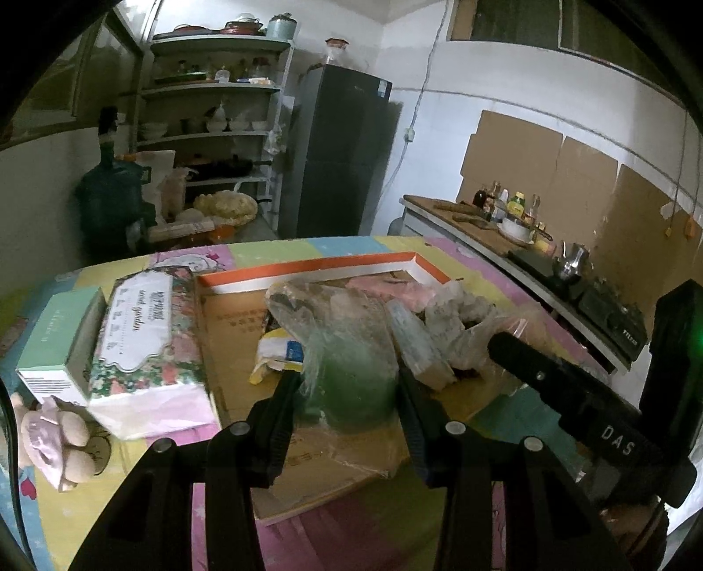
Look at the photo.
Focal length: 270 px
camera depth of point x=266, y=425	79 mm
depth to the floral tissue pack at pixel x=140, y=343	131 mm
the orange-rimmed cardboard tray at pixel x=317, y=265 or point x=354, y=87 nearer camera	the orange-rimmed cardboard tray at pixel x=317, y=265
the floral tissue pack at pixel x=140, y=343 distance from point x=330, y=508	156 mm
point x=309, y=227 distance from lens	1966 mm
